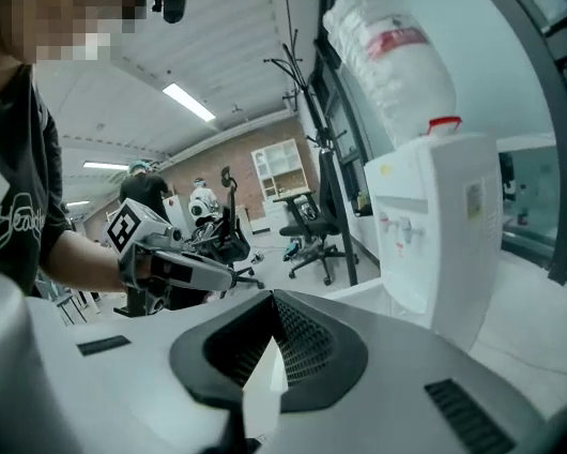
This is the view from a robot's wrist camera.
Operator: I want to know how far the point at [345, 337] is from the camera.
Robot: 0.060 m or so.
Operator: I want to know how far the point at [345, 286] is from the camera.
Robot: 1.241 m or so.
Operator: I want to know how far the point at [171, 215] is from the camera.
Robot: 3.424 m or so.
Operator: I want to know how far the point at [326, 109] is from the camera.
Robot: 2.120 m or so.
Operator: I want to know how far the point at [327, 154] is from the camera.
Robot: 0.804 m or so.
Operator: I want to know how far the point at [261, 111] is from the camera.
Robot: 3.176 m or so.
